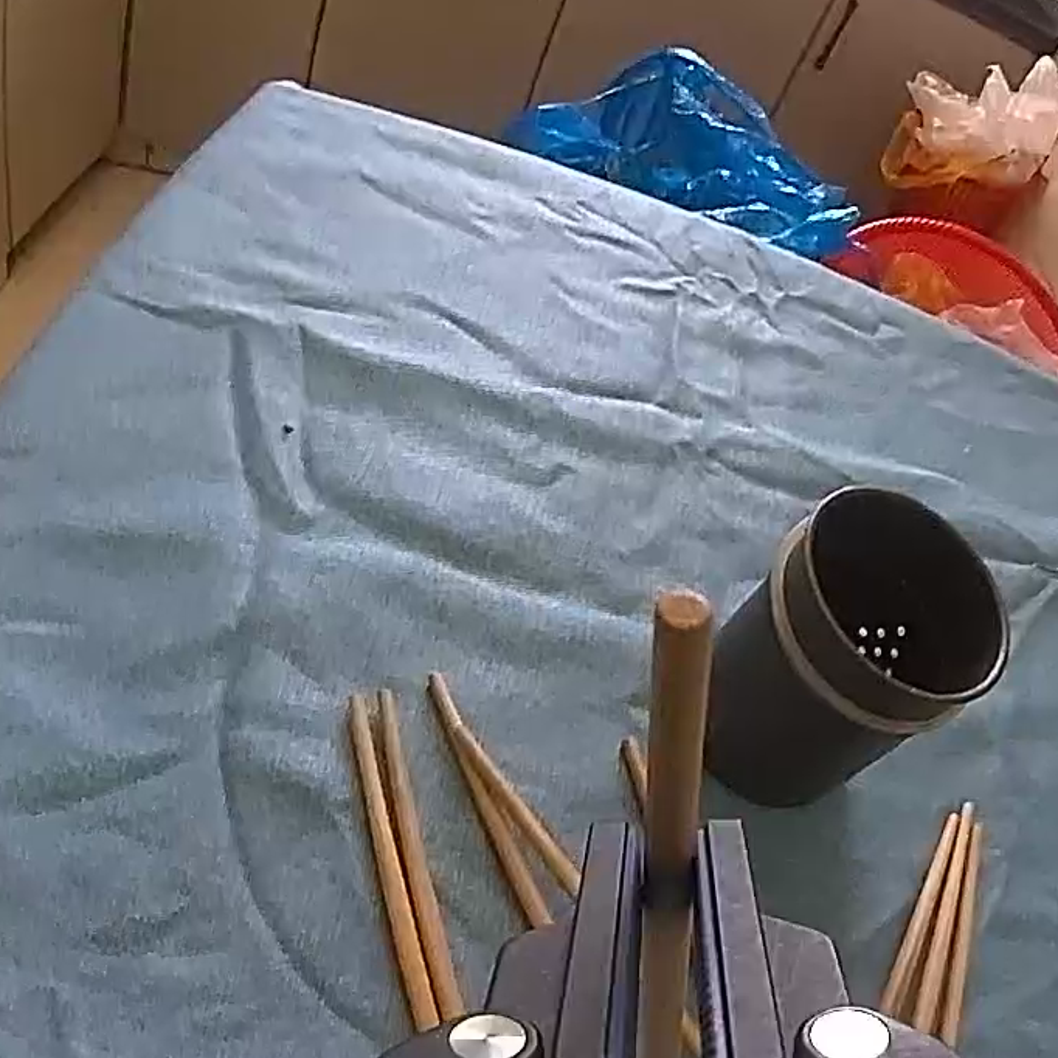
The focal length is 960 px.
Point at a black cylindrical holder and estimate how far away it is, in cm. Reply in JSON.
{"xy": [894, 622], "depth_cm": 34.3}
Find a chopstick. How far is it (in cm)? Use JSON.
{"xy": [411, 916], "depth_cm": 27.4}
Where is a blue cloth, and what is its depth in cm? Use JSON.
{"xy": [394, 397], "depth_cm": 39.3}
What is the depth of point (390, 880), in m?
0.28
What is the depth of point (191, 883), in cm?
25.6
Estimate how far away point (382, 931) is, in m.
0.27
